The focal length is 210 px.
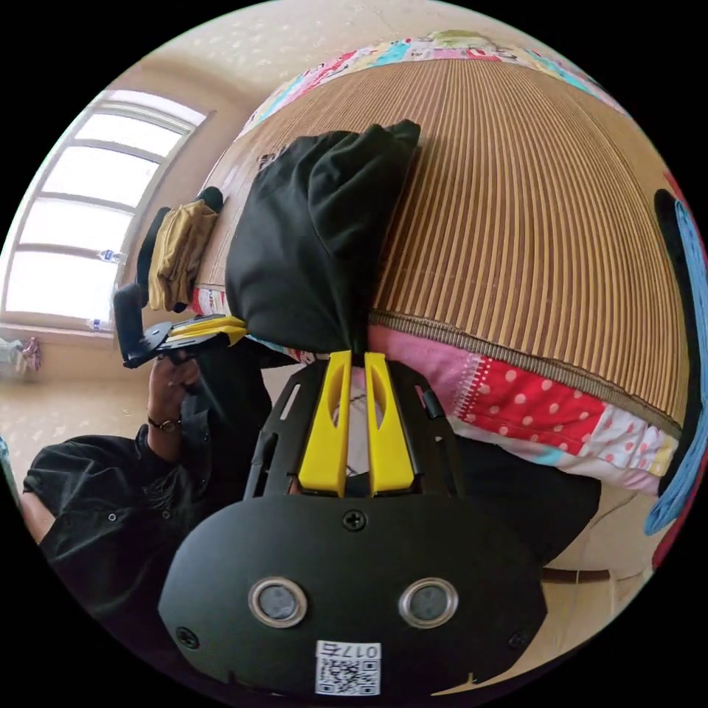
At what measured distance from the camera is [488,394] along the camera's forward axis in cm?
13.9

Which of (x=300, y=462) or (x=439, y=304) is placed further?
(x=439, y=304)

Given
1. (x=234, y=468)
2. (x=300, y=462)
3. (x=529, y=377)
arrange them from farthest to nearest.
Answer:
(x=234, y=468) → (x=529, y=377) → (x=300, y=462)

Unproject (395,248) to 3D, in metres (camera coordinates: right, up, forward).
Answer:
(0.039, 0.104, 0.170)

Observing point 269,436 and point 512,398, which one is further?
point 512,398

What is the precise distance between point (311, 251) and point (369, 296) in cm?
6.6

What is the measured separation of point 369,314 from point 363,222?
0.264 ft

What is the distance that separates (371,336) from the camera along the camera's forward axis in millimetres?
182

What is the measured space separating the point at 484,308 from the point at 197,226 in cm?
66.7

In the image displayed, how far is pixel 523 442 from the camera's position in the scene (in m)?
0.132

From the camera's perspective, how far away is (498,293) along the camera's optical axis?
127mm

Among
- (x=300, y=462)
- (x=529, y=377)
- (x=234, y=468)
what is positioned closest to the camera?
(x=300, y=462)

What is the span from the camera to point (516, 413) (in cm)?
12.8

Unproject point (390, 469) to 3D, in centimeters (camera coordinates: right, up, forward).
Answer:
(1.2, -3.5, 6.3)

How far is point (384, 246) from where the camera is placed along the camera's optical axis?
174mm

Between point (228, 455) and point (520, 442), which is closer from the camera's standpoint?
point (520, 442)

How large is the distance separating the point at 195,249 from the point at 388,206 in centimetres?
56.0

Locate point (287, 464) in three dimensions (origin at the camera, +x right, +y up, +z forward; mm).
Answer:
(-22, -35, 63)

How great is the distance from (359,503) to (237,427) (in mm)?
442

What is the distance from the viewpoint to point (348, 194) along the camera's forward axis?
0.138 metres

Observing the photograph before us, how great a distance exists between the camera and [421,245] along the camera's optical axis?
0.159 metres

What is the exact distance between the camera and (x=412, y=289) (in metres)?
0.161

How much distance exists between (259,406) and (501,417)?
485mm
